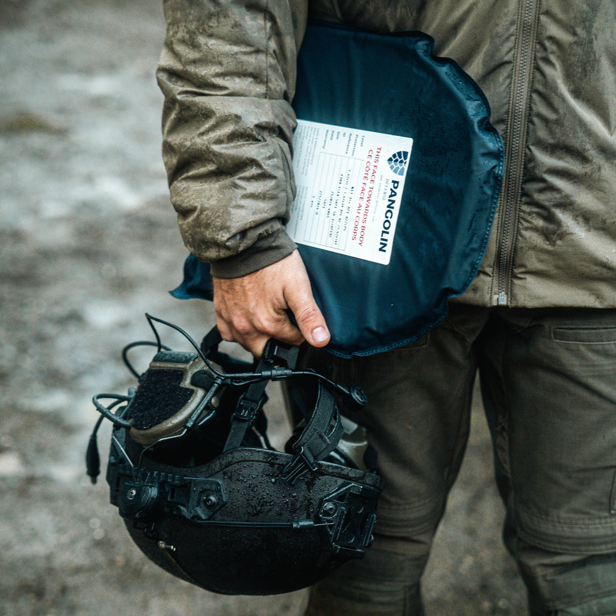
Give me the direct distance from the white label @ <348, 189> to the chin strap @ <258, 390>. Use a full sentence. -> The distance separating the white label @ <348, 189> and the chin strap @ <258, 390> is roughly 0.23 meters.
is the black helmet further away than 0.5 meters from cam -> Yes
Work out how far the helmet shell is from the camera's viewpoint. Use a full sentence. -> The distance from the camera to the helmet shell is 0.83 meters.
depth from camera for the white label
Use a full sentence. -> The white label appears at a camera distance of 0.89 meters.
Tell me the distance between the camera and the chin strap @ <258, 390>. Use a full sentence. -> From the viewpoint of this photo, the chin strap @ <258, 390> is 0.86 meters away.
